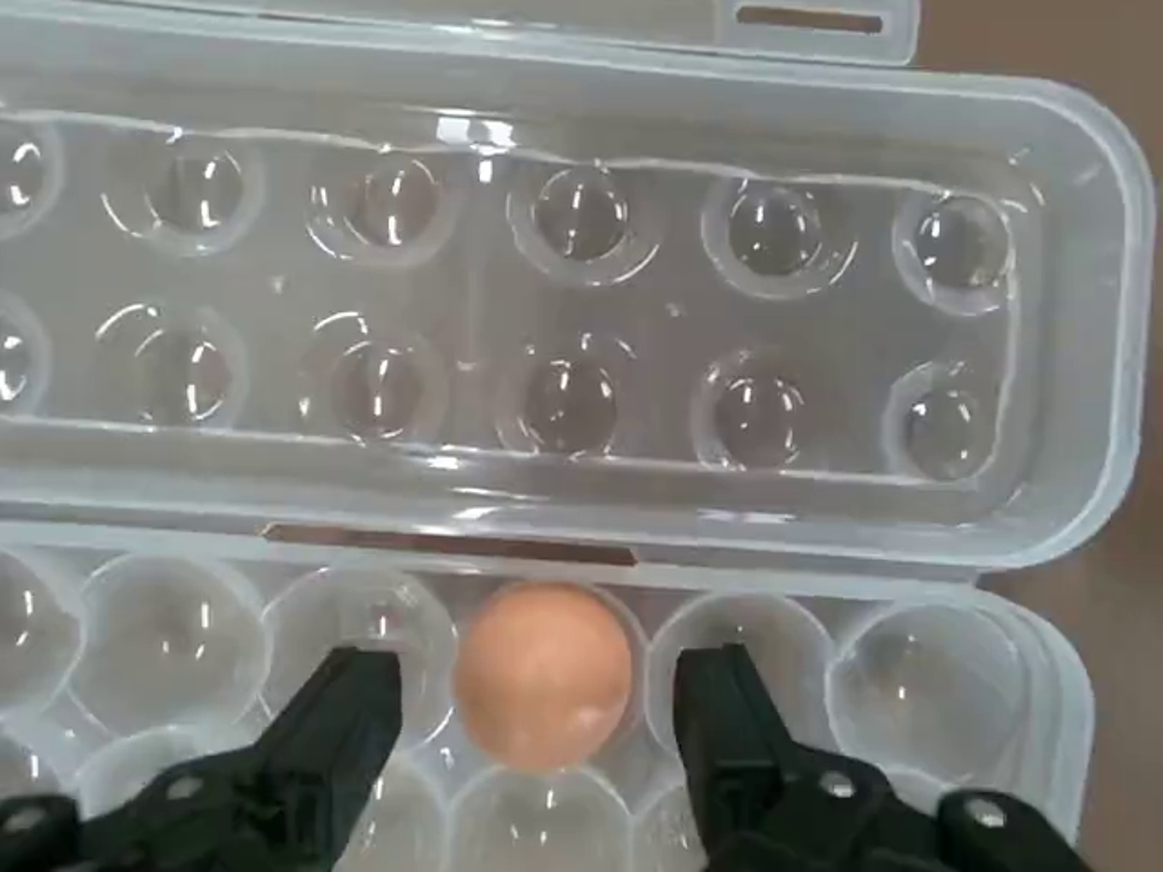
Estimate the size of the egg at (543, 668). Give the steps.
True span ≈ 4.2 cm
Opposite edges: (543, 584), (543, 771)
Span in pixels = 771 - 584 = 187 px
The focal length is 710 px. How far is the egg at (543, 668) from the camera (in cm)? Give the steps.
Distance from the camera = focal length * true span / span in pixels = 710 * 4.2 / 187 = 15.9 cm
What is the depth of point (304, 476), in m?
0.17
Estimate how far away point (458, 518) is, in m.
0.16
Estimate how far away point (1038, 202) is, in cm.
17.0
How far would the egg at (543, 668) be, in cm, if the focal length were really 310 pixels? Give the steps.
Distance from the camera = focal length * true span / span in pixels = 310 * 4.2 / 187 = 7.0 cm
